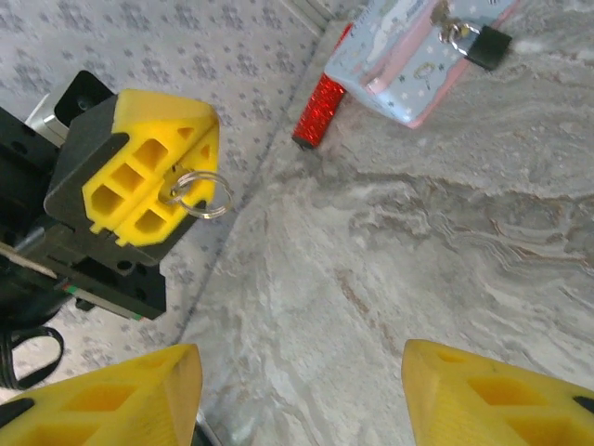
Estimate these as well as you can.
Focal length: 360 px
What planar nudge makes the fingers point straight at the small dark padlock? Answer: 17.1 cm right; 7.8 cm up
how far ahead of the gripper tips is the small dark padlock along its axis Answer: 28.7 cm
